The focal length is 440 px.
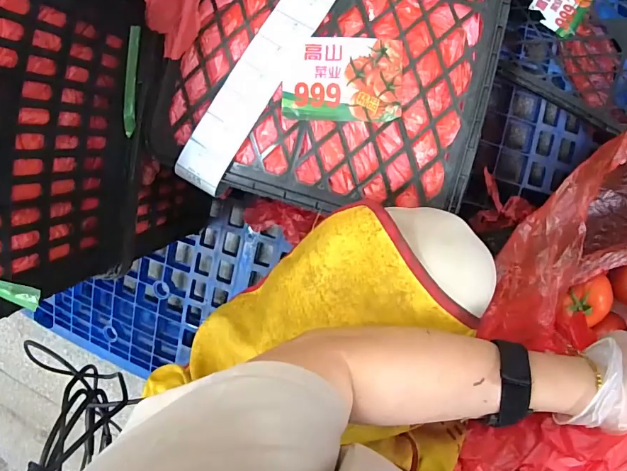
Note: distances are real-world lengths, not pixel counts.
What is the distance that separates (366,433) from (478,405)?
17.7 centimetres

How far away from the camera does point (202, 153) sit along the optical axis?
0.43 m

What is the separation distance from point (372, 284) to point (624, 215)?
0.38 m

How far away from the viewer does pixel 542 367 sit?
0.26 metres

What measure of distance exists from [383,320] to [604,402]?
0.18 meters

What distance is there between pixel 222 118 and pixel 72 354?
94.0 centimetres

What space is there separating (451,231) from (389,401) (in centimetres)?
13.6

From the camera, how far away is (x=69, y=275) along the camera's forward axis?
0.41 m

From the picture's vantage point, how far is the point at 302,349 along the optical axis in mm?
280

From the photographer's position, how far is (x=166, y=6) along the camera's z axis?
1.328ft

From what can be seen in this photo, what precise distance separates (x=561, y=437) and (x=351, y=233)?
0.762 feet

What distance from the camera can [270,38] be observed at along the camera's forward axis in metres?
0.41

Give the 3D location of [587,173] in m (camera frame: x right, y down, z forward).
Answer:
(0.291, -0.059, 0.393)

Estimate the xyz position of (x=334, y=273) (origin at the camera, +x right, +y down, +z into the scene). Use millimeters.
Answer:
(16, 29, 332)

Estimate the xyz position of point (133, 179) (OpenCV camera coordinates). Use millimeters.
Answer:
(-202, -59, 455)

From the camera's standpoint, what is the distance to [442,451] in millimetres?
441

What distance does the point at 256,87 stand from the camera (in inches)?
16.51

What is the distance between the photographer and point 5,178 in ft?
0.93
